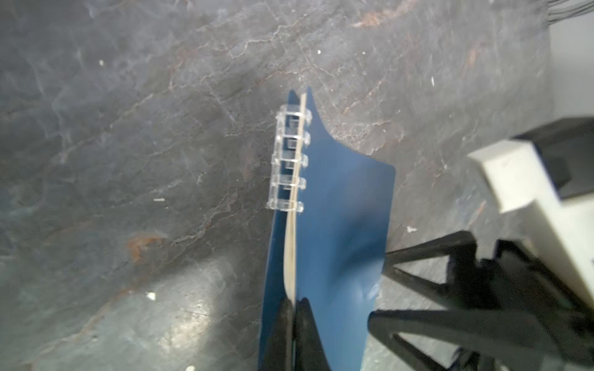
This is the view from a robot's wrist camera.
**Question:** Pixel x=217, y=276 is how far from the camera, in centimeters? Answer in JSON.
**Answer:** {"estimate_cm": 13.6}

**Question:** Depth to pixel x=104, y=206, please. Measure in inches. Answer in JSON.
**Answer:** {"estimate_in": 4.3}

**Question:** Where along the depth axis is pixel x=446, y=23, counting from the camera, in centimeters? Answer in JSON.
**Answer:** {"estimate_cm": 23.0}

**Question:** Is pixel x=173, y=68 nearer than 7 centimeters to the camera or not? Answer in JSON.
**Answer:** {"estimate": false}

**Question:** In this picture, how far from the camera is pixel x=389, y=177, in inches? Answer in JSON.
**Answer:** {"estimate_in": 7.9}

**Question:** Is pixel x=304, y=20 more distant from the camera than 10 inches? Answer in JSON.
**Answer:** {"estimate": false}

